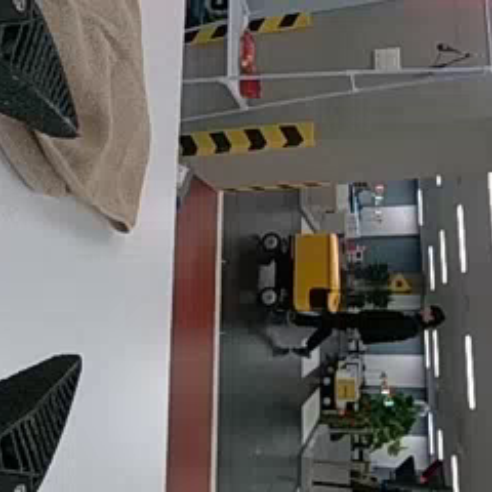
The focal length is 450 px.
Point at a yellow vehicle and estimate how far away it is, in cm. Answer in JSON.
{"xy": [300, 269], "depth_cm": 415.6}
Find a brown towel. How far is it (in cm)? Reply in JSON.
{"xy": [93, 167], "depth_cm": 38.5}
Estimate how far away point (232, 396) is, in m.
3.475
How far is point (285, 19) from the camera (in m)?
2.345
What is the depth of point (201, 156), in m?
2.442
